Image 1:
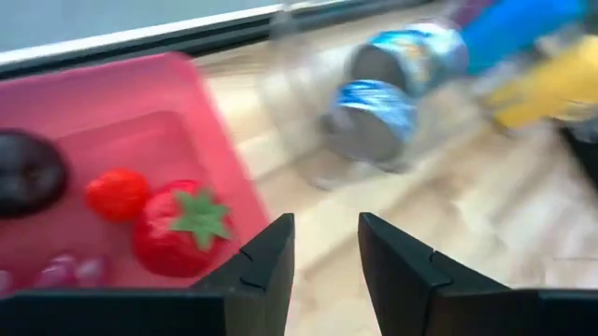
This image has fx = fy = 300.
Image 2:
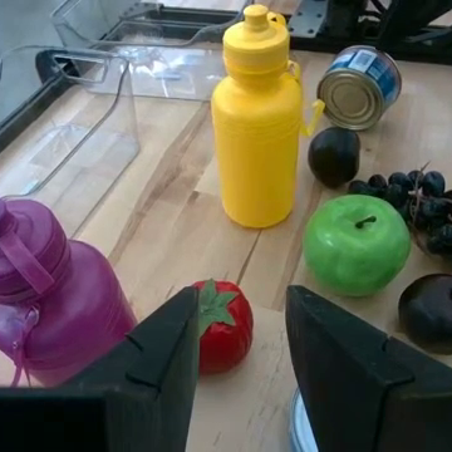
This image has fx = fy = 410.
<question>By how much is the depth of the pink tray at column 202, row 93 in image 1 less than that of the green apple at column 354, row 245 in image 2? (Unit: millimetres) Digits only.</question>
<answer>77</answer>
